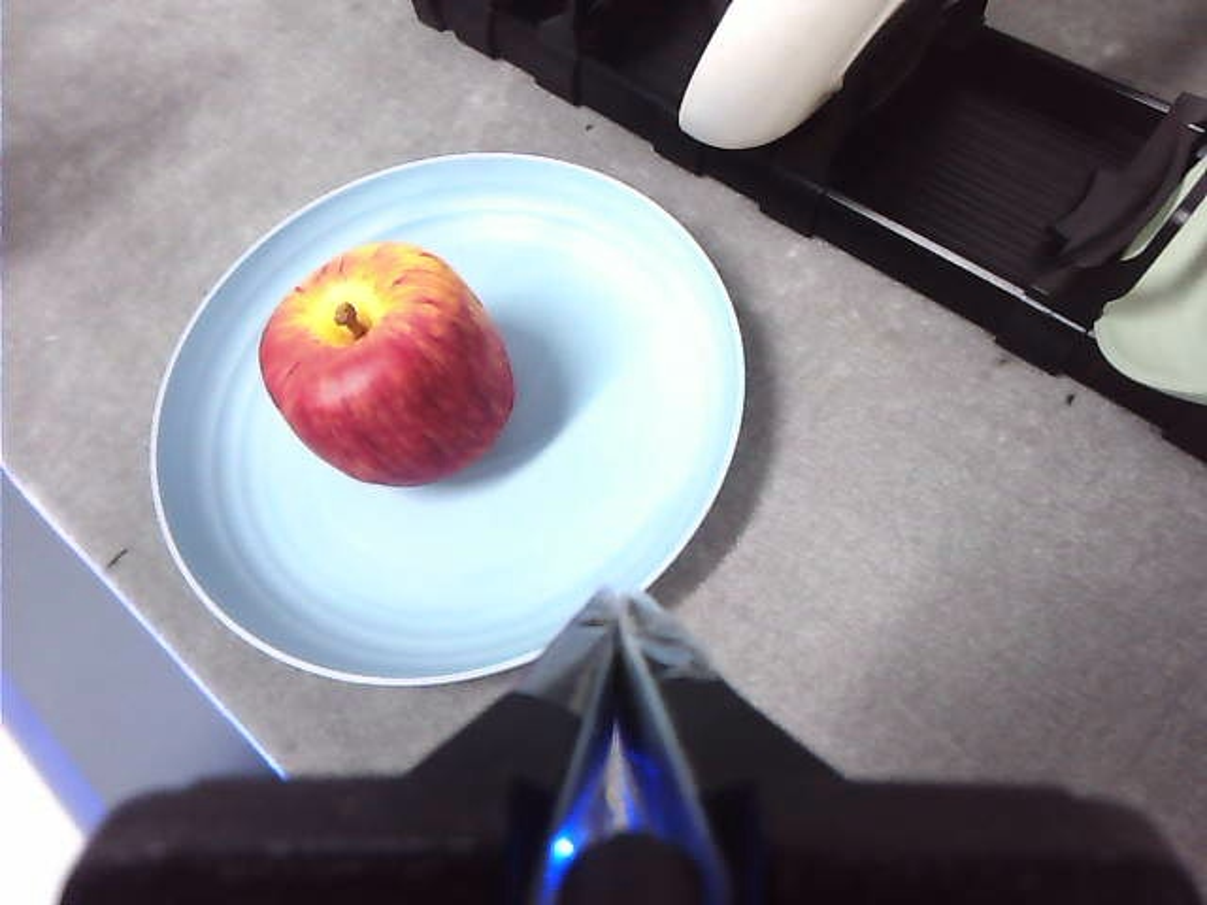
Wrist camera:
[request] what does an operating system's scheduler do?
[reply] It decides which process or thread gets to run on the CPU and when.
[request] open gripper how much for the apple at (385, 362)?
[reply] Approx. 67mm.
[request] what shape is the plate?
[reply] round
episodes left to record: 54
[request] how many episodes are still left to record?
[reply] 54 episodes
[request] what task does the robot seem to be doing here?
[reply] It looks like a pick-and-place task with fruit and a plate, next to a black rack.
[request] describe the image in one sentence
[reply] A gripper points at a light blue plate holding a red and yellow apple on a grey surface, with a black rack holding a white item and a pale green item nearby.
